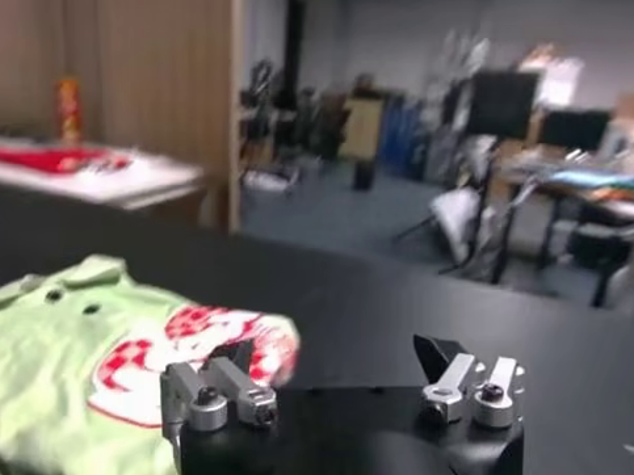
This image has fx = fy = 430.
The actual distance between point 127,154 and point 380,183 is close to 4.80 m.
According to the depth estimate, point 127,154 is 1.29 m from the camera.
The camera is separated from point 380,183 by 5.86 m.
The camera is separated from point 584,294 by 2.77 m.
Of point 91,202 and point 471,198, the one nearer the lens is point 91,202.
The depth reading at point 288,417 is 0.15 m.
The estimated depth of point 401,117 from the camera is 7.51 m.
